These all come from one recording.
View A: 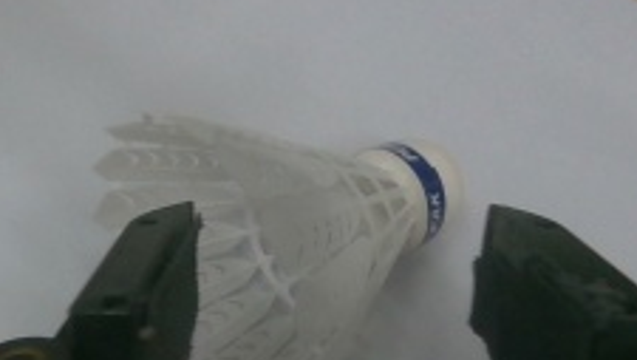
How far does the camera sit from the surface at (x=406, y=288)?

6.0 in

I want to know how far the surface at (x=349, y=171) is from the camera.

4.7 in

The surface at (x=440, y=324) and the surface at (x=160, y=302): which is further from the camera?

the surface at (x=440, y=324)

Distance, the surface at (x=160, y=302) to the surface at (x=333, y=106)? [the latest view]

4.3 in

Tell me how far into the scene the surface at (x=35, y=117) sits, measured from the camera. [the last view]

6.0 in

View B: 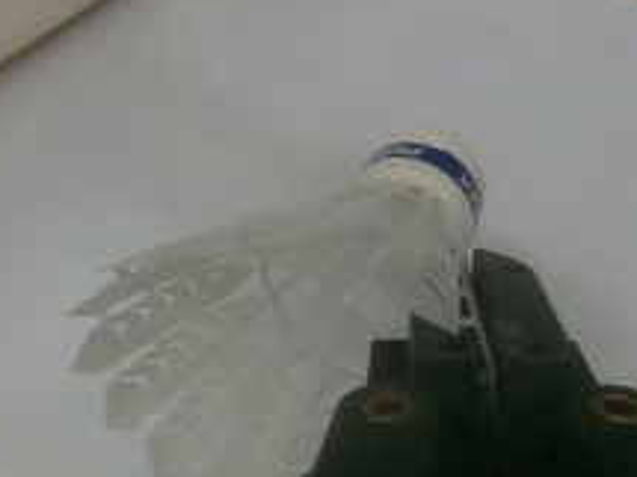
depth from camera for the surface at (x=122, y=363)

6.6 in

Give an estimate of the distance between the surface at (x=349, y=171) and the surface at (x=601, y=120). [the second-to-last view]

4.5 in

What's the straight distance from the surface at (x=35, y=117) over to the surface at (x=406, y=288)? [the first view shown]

4.1 in

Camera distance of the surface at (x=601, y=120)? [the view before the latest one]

7.8 in

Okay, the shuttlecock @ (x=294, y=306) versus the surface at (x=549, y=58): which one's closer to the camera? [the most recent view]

the shuttlecock @ (x=294, y=306)

